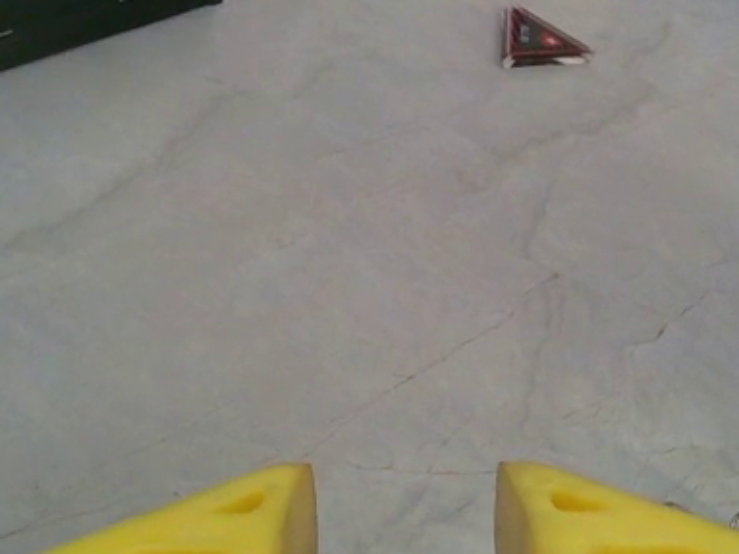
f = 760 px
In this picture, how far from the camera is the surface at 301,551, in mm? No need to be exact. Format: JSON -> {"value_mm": 85}
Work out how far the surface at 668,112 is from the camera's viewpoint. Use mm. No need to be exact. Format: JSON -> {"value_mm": 463}
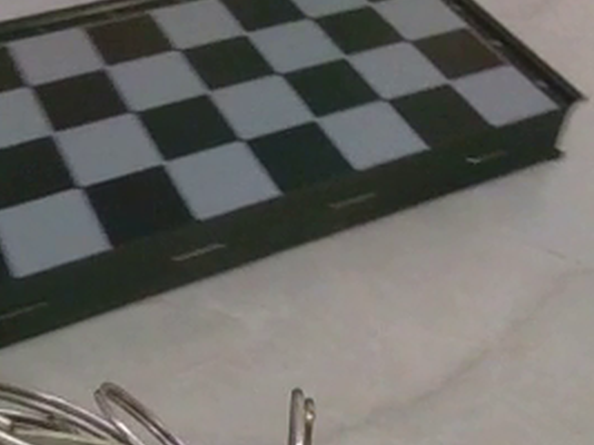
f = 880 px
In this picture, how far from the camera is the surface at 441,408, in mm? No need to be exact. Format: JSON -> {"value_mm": 366}
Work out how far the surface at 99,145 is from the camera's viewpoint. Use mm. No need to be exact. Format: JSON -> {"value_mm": 406}
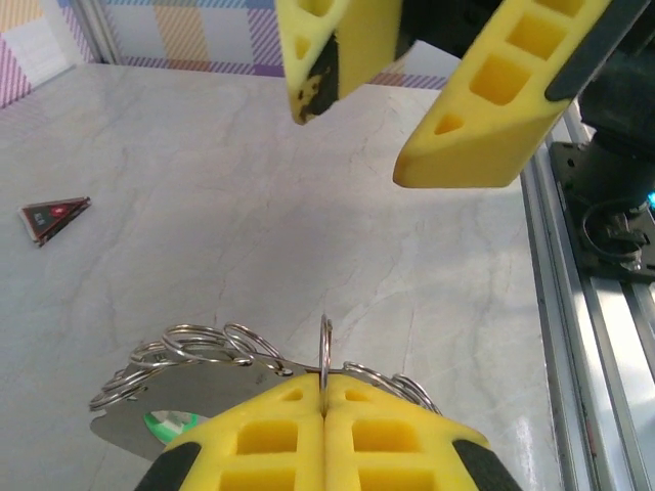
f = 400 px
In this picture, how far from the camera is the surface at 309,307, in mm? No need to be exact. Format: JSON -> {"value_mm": 310}
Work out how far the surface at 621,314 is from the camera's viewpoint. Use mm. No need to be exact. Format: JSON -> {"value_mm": 296}
